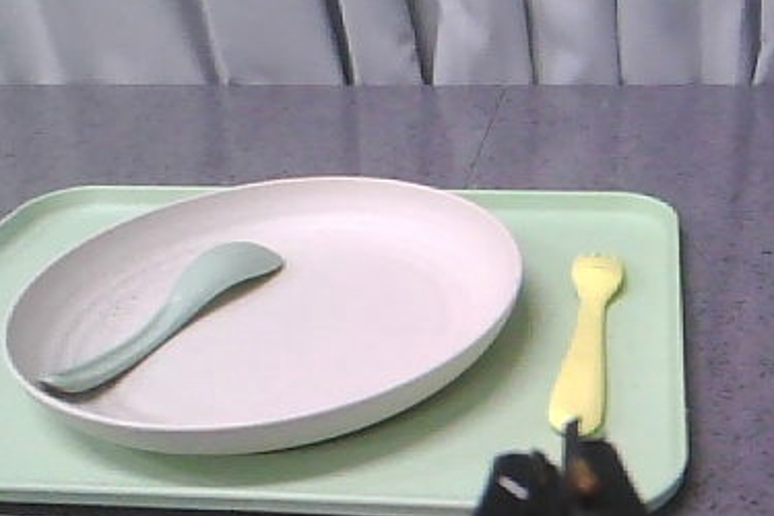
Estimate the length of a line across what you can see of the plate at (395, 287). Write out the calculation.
True size ≈ 21.2 cm
Opposite edges: (9, 364), (520, 268)
Size in pixels = √((520 - 9)² + (364 - 268)²) = 520 px
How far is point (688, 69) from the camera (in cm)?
78.2
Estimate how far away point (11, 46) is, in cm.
84.0
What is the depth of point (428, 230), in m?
0.533
